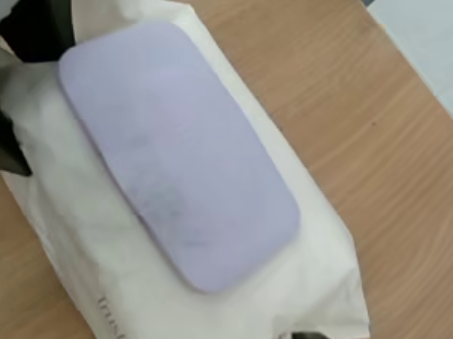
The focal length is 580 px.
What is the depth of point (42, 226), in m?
0.252
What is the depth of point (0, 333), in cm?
26.0
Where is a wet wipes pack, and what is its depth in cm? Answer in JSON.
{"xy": [225, 327], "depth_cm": 22.3}
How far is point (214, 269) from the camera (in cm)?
21.9
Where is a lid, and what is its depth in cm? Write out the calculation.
Location: (177, 153)
Edges: (108, 35), (256, 270)
Size in pixels = √((256 − 108)² + (270 − 35)²) = 278 px
Actual size ≈ 11.1 cm
Depth = focal length × actual size ÷ size in pixels = 580 × 11.1 ÷ 278 = 23.2 cm
